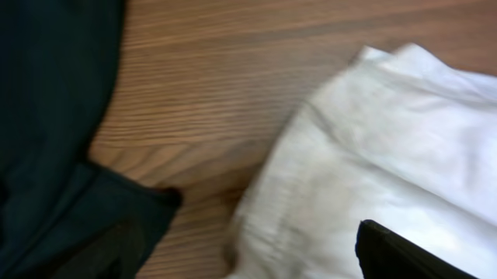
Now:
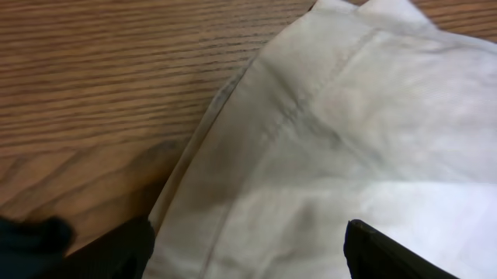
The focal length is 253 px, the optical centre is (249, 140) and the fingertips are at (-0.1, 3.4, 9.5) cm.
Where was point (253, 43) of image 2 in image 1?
[312, 76]
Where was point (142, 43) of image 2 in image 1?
[235, 75]
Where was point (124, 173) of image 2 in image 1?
[220, 160]
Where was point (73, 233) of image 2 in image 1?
[182, 199]
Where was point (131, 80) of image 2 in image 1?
[227, 99]
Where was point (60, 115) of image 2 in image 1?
[180, 120]
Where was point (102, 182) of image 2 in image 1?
[205, 165]
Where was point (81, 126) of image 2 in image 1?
[193, 128]
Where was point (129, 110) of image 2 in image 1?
[225, 119]
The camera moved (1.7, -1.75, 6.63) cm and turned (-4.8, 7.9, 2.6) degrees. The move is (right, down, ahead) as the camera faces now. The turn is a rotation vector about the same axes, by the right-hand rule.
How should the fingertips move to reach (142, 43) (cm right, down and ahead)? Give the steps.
In image 1: (235, 75)
Lens distortion: small
With the camera's turn undone = (235, 75) rotated by (4.8, -7.9, -2.6) degrees = (195, 52)
Disparity in x = 195 - 142 = 53 px
Pixels from centre = 195 - 249 = -54 px
Depth = (focal length · move right - pixels from centre · move ahead) / disparity = (253 · 1.7 - (-54) · 6.63) / 53 = (430.1 - (-358.02)) / 53 = 788.12 / 53 = 14.9 cm
Right of the camera = (x - centre x) · depth / focal length = (142 - 249) · 14.9 / 253 = -6.3 cm
Down from the camera = (y - centre y) · depth / focal length = (43 - 140) · 14.9 / 253 = -5.7 cm
Offset = (right, down, depth) - fingertips = (-6.3, -5.7, 14.9) - (-0.1, 3.4, 9.5) = (-6.2, -9.1, 5.4) cm
Between the fingers? no
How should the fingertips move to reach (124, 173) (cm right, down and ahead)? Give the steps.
In image 1: (220, 160)
Lens distortion: small
With the camera's turn undone = (220, 160) rotated by (4.8, -7.9, -2.6) degrees = (184, 141)
Disparity in x = 184 - 124 = 60 px
Pixels from centre = 184 - 249 = -65 px
Depth = (focal length · move right - pixels from centre · move ahead) / disparity = (253 · 1.7 - (-65) · 6.63) / 60 = (430.1 - (-430.95)) / 60 = 861.05 / 60 = 14.4 cm
Right of the camera = (x - centre x) · depth / focal length = (124 - 249) · 14.4 / 253 = -7.1 cm
Down from the camera = (y - centre y) · depth / focal length = (173 - 140) · 14.4 / 253 = 1.9 cm
Offset = (right, down, depth) - fingertips = (-7.1, 1.9, 14.4) - (-0.1, 3.4, 9.5) = (-7.0, -1.5, 4.9) cm
Between the fingers? no
